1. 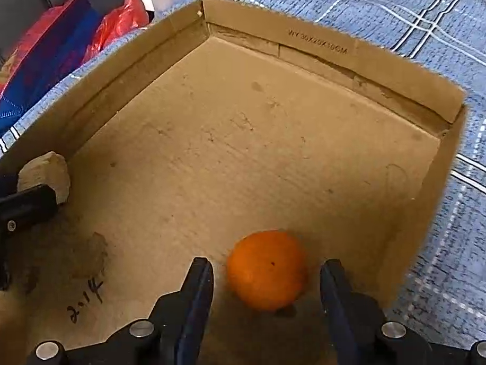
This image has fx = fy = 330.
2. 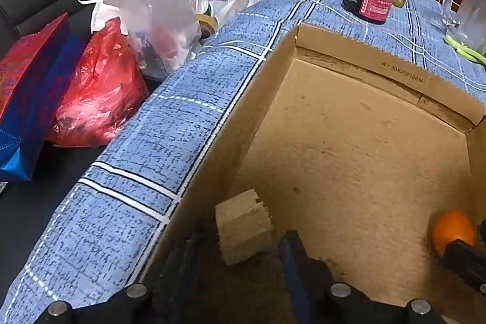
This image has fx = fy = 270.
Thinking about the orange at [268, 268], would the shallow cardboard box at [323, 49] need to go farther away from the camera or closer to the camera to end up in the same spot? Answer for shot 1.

closer

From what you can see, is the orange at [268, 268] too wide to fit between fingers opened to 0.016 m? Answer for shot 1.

yep

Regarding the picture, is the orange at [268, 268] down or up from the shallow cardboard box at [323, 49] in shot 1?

down

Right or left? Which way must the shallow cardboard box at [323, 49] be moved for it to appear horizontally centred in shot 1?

left

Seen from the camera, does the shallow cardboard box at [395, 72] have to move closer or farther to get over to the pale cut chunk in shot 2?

closer

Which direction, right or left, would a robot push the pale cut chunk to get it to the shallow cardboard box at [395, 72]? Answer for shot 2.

right

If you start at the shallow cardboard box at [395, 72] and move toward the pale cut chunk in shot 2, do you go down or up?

down

